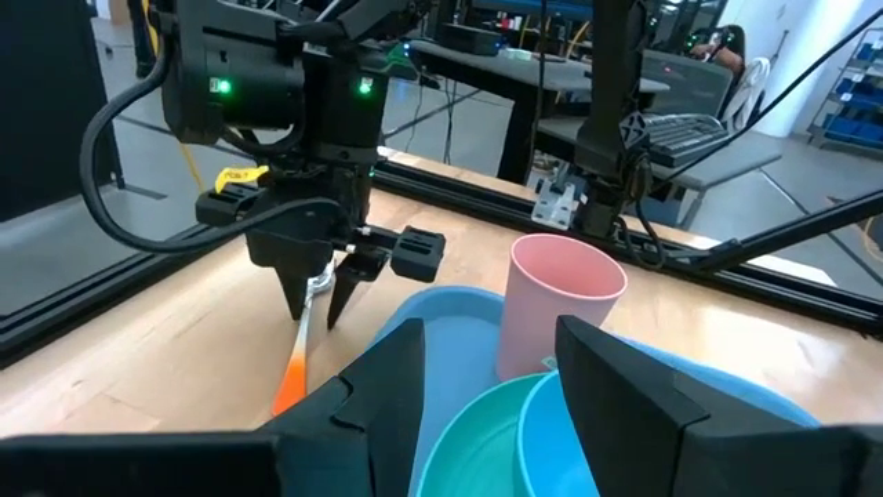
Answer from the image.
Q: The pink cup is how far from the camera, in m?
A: 0.287
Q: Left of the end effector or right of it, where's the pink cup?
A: right
